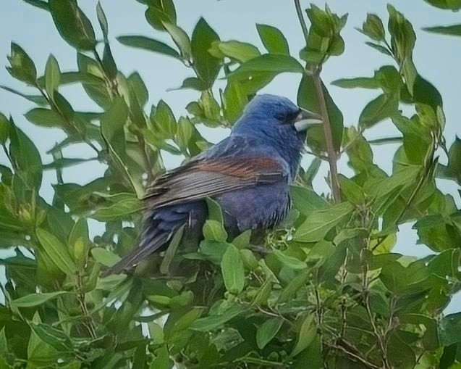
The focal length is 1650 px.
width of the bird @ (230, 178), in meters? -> Probably around 0.061m.
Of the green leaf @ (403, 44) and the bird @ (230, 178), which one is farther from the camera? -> The farther one is the bird.
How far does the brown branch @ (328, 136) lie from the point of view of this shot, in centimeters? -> 81.3cm or so.
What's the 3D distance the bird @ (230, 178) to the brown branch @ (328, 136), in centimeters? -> About 21.5cm.
